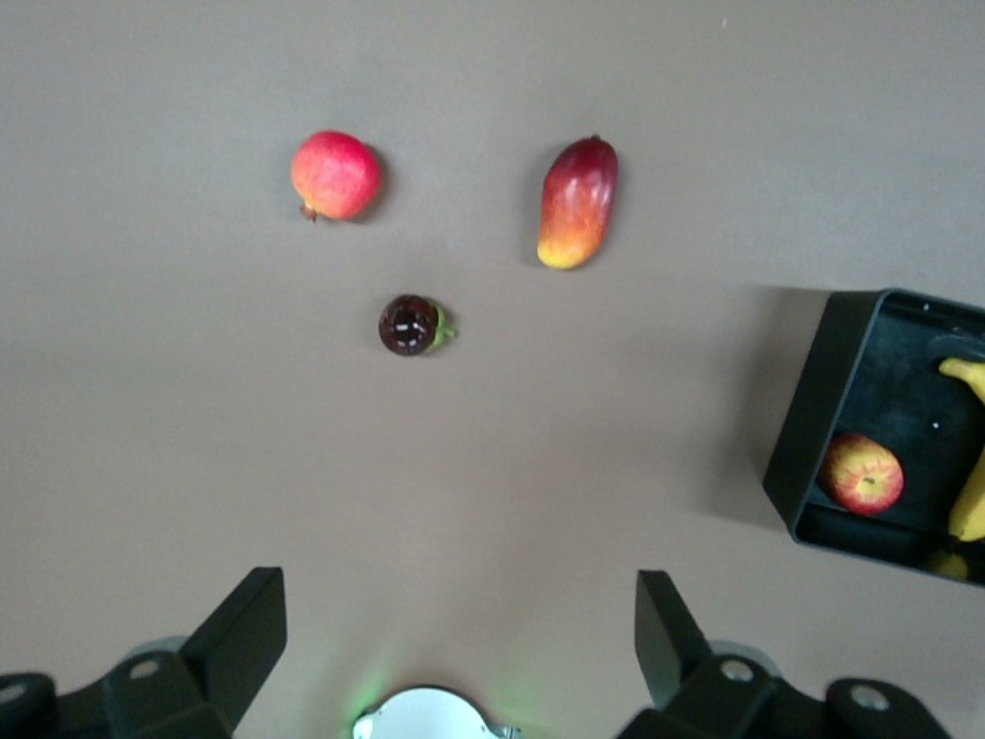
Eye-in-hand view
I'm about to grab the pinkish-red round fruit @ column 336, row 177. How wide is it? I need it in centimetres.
Approx. 8.1cm.
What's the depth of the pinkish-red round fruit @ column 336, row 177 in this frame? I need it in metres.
Approx. 0.538m.
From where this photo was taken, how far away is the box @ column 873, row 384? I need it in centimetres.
Approx. 61.1cm.
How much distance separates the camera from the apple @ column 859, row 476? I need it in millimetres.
Approx. 566mm.
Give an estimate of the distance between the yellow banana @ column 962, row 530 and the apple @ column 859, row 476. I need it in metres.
Approx. 0.145m.
